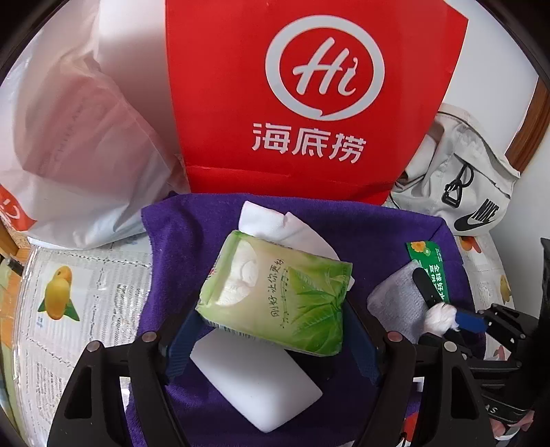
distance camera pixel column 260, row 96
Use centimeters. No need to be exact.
12 centimeters
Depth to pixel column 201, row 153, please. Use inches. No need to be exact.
7 inches
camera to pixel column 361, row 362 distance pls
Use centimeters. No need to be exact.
7 centimeters
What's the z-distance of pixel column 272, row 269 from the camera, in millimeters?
102 millimeters
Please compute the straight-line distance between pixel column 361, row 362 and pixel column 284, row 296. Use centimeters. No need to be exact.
5 centimeters
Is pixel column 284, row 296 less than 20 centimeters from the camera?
yes
